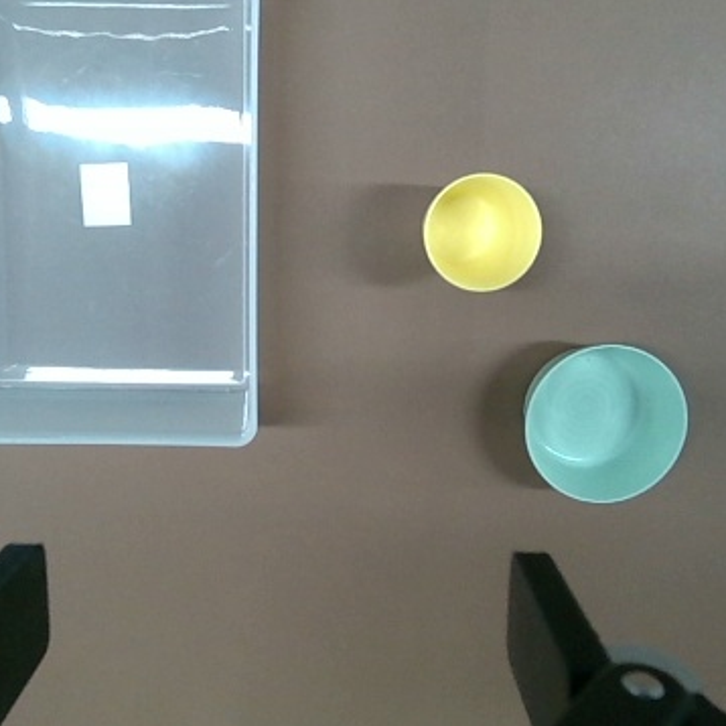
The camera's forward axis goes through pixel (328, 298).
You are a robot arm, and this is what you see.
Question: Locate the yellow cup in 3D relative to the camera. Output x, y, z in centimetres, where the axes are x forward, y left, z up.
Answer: (58.7, -11.4, 5.1)

